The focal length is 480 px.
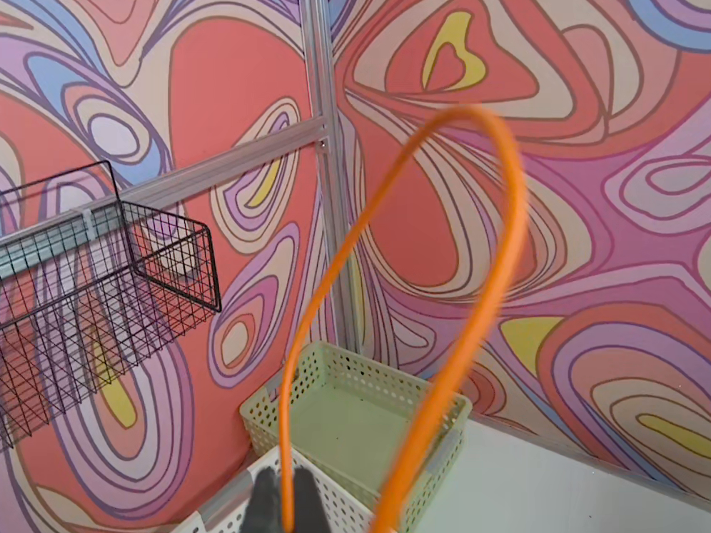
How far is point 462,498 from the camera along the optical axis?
71.1 centimetres

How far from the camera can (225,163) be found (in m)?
0.615

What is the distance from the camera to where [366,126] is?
791 millimetres

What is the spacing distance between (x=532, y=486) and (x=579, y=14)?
1.873ft

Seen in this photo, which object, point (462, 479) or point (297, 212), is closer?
point (462, 479)

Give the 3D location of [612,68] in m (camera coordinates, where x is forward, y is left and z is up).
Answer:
(0.589, -0.289, 0.216)

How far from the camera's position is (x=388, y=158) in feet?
2.601

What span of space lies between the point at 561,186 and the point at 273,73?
17.14 inches

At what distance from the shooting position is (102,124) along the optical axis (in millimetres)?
512

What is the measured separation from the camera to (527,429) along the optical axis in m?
0.872

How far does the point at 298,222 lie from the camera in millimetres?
831

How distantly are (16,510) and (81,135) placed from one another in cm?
39.8

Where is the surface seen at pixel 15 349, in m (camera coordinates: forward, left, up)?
(0.472, 0.367, -0.085)

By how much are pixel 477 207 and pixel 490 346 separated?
0.741 feet

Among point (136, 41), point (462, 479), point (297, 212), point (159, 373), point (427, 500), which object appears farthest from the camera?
point (297, 212)

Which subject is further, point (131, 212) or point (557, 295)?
point (557, 295)

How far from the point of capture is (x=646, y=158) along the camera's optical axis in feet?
2.005

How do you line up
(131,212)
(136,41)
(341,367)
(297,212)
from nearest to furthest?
(131,212) < (136,41) < (297,212) < (341,367)

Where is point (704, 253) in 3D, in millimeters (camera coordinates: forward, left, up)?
(626, -394, 18)

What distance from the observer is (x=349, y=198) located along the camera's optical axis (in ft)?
2.864

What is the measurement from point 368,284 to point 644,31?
21.29 inches

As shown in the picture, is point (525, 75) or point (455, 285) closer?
point (525, 75)

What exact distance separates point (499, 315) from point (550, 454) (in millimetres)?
194
